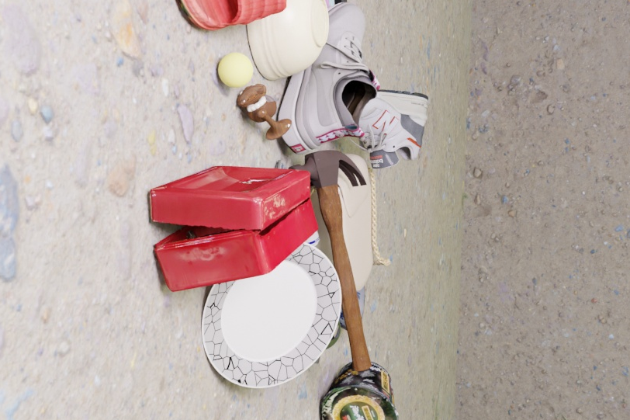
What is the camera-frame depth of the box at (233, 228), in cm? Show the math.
Opposite edges: (151, 220), (315, 220)
Real size across the line of sight ≈ 17.2 cm
Size in pixels = 315 - 151 = 164 px
Focal length ≈ 710 px
Depth = focal length * real size / size in pixels = 710 * 17.2 / 164 = 74.5 cm
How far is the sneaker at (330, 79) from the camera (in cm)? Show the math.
Opposite edges: (353, 4), (307, 153)
Real size across the line of sight ≈ 22.3 cm
Size in pixels = sqrt((353 - 307)^2 + (153 - 4)^2) = 156 px
Depth = focal length * real size / size in pixels = 710 * 22.3 / 156 = 101.5 cm
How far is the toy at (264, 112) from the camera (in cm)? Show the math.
Opposite edges: (244, 88), (284, 133)
Real size across the line of sight ≈ 7.7 cm
Size in pixels = sqrt((284 - 244)^2 + (133 - 88)^2) = 60 px
Depth = focal length * real size / size in pixels = 710 * 7.7 / 60 = 91.1 cm
